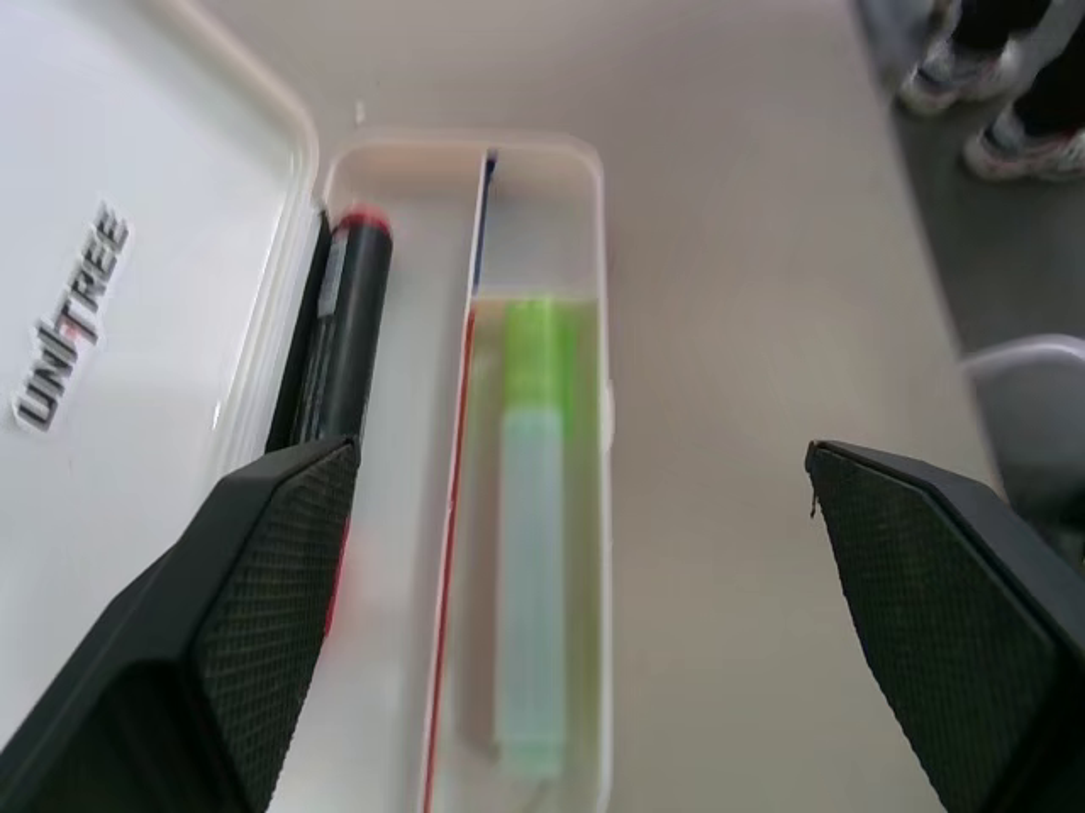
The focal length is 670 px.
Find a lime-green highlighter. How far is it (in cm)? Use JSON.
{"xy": [529, 720], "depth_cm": 16.2}
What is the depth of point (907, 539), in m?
0.076
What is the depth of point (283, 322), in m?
0.191
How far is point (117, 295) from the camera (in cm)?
14.1
